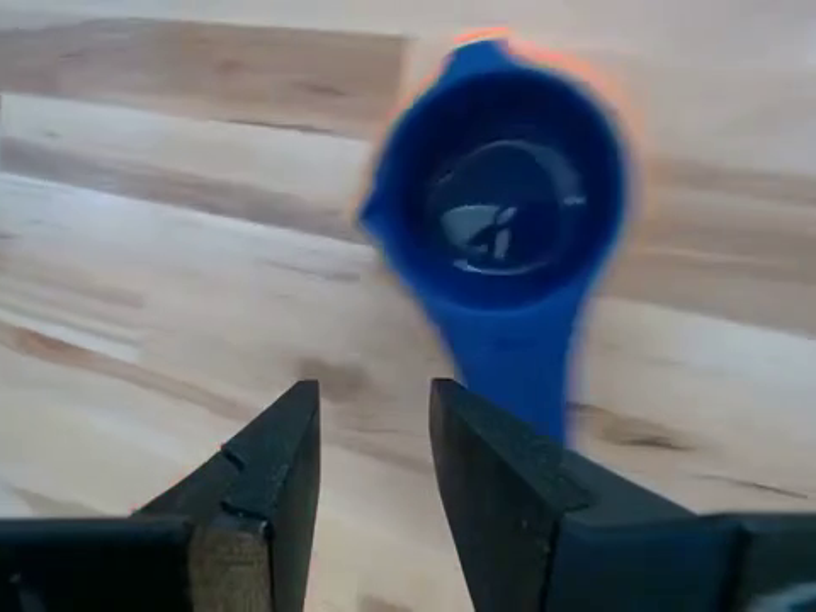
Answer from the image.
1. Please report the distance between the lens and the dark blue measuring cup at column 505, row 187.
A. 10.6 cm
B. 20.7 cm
B. 20.7 cm
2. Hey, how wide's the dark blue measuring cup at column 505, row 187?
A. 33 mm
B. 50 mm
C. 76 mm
C. 76 mm
